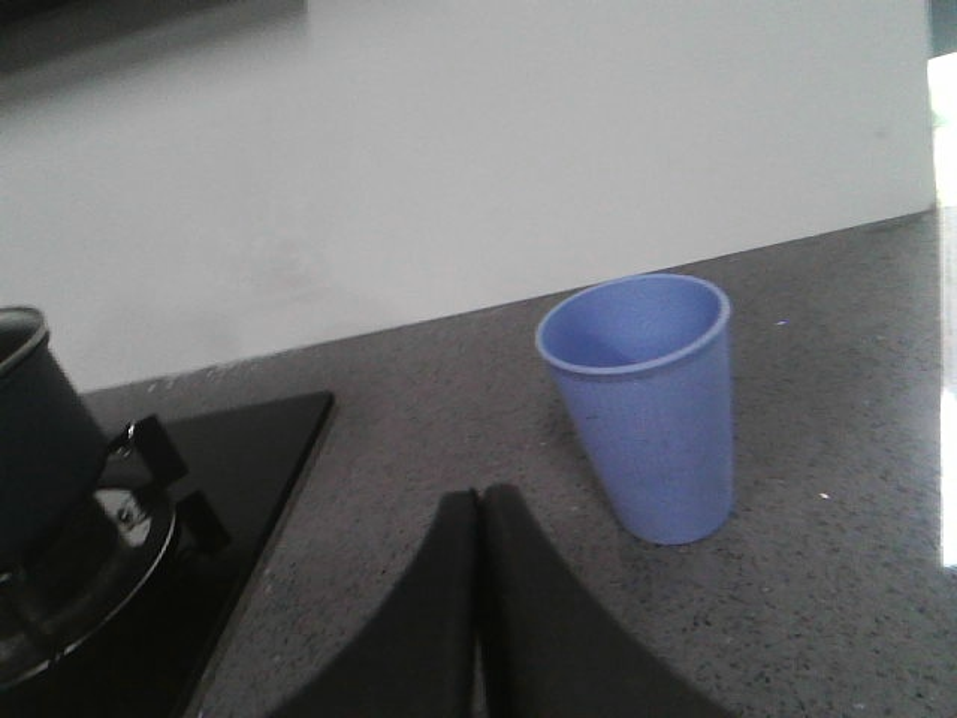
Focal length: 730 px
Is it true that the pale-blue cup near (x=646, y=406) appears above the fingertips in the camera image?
Yes.
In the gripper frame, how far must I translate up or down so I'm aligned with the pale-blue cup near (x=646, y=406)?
It's 52 mm down.
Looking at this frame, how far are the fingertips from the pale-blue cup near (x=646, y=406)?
About 179 mm straight-line.
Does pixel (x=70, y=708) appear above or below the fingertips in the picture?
In the picture, pixel (x=70, y=708) is below the fingertips.
